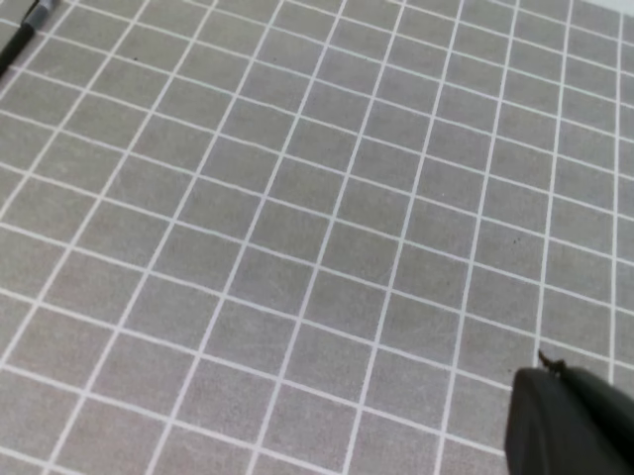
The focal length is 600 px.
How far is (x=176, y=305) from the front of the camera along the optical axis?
364 millimetres

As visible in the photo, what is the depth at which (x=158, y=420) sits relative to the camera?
327 mm

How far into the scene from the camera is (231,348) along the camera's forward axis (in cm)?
35.1

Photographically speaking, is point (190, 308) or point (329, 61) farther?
point (329, 61)

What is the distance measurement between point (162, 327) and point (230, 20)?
0.871 feet

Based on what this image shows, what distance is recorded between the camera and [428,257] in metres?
0.398

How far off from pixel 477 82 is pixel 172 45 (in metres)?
0.242

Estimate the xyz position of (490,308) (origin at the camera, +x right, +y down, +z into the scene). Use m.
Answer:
(0.117, 0.034, 0.386)

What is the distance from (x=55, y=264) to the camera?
14.39 inches

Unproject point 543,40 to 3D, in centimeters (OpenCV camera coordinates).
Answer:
(20.3, -18.5, 52.2)

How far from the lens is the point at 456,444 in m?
0.339

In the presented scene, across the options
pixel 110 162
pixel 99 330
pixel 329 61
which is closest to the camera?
pixel 99 330

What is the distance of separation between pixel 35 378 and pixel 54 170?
140mm

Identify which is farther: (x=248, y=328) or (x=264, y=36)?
(x=264, y=36)

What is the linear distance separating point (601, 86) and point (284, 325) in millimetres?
346

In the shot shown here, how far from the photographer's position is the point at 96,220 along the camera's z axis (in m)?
0.384

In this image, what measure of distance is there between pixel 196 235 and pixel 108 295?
0.218 ft

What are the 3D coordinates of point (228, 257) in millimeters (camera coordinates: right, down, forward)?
(-50, 2, 383)

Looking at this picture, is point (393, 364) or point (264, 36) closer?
point (393, 364)

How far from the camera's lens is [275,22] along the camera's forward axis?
491mm

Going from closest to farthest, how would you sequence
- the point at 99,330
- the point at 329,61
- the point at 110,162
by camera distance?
1. the point at 99,330
2. the point at 110,162
3. the point at 329,61

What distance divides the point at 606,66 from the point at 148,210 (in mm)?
400

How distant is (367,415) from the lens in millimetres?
340
